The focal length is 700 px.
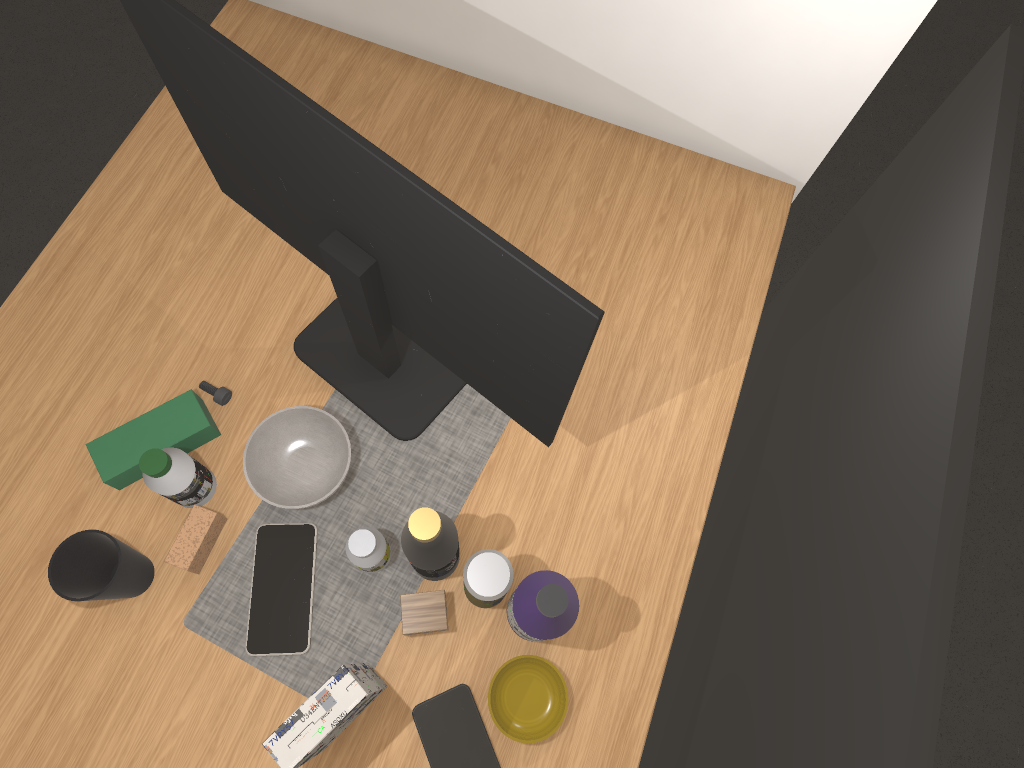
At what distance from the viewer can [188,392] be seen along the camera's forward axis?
876 mm

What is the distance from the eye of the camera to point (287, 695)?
79.8cm

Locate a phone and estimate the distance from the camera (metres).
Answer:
(282,590), 0.830 metres

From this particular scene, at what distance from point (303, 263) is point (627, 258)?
1.548ft

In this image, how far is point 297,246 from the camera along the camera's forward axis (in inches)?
33.18

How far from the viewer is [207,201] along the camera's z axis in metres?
1.03

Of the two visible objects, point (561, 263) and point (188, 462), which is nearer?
point (188, 462)

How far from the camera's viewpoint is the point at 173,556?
806 mm

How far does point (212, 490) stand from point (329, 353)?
0.744 ft

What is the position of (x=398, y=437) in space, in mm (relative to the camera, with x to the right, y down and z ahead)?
(-147, 69, 905)

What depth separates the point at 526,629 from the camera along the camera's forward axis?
0.71 metres

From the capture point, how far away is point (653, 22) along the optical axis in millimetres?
936

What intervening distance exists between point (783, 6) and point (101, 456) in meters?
0.99

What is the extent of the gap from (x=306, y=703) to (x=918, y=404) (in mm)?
649

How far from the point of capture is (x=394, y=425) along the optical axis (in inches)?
35.80

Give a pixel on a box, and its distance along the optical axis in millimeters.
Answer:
(196,539), 814 millimeters

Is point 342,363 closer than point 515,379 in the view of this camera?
No

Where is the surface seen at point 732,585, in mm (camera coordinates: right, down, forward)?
(324, 296, 1026)

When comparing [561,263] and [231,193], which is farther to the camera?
[561,263]
